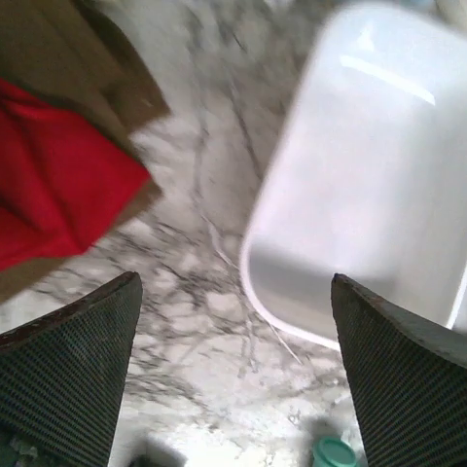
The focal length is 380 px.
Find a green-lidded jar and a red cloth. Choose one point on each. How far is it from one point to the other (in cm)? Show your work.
Green-lidded jar: pixel (331, 452), depth ≈ 29.7 cm
Red cloth: pixel (28, 184), depth ≈ 25.7 cm
Offset across the image ≈ 29.8 cm
Depth offset = 29.7 - 25.7 = 4.0 cm
Distance = sqrt(offset across the image^2 + depth offset^2) = sqrt(29.8^2 + 4.0^2) = 30.1 cm
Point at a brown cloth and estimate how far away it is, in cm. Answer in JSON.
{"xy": [56, 49], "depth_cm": 25.8}
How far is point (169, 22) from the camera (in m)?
0.313
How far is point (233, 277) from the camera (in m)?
0.313
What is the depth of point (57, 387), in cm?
8.1
